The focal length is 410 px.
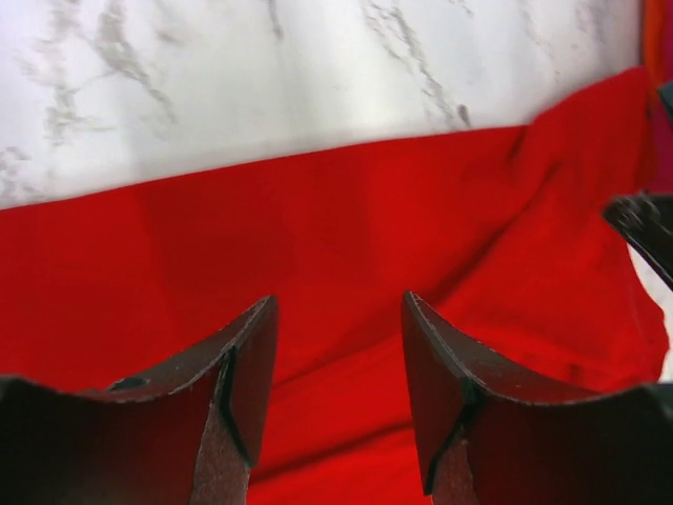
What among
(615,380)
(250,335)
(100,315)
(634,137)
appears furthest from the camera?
(615,380)

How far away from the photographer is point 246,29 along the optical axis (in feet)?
0.63

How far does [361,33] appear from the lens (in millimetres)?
220

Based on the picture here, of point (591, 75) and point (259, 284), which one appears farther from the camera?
point (591, 75)

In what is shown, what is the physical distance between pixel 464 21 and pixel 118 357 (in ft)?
0.86

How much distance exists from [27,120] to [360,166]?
145 mm

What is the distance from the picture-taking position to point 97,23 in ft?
0.55

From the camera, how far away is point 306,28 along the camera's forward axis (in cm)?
20.6

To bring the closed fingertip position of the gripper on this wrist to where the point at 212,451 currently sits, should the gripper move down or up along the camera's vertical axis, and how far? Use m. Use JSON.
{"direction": "down", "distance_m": 0.018}

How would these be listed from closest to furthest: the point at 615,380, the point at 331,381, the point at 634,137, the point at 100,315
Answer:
the point at 100,315 → the point at 331,381 → the point at 634,137 → the point at 615,380

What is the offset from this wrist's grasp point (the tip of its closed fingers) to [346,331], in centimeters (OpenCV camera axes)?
(0.4, 2.3, 7.1)

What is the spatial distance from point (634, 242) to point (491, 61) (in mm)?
141

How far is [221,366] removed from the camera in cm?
8.5

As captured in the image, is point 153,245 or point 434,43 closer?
point 153,245

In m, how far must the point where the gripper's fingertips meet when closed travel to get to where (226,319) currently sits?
0.07

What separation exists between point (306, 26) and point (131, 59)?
0.09 metres

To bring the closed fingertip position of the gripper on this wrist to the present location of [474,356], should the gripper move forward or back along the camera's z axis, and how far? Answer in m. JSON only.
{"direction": "back", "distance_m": 0.059}

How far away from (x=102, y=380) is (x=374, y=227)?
146mm

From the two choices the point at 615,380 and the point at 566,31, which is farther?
the point at 615,380

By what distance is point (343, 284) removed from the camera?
218 millimetres

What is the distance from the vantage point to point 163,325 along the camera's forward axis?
180mm

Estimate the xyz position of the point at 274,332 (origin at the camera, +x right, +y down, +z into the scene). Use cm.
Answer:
(-2.3, 2.7, 14.0)

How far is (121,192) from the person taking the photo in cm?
17.1

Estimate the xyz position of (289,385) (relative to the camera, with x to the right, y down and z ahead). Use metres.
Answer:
(-0.027, 0.066, 0.208)

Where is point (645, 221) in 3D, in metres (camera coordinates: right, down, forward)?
(0.146, -0.016, 0.196)

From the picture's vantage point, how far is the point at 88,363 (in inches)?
6.63

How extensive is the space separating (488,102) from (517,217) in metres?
0.07
